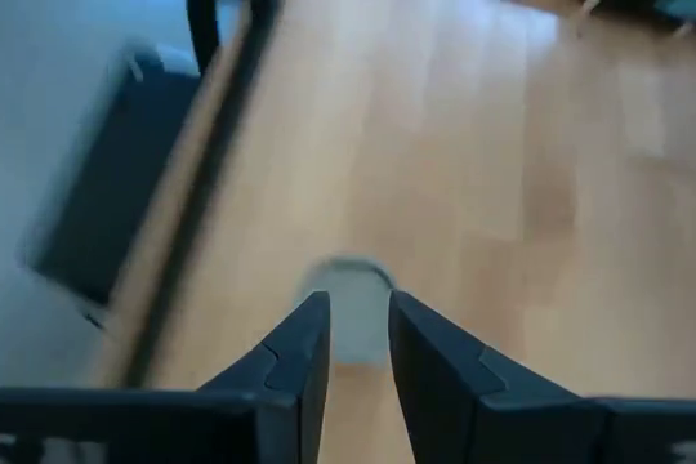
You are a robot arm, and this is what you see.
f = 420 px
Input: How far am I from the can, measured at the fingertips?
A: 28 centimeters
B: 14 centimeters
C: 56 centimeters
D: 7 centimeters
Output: B
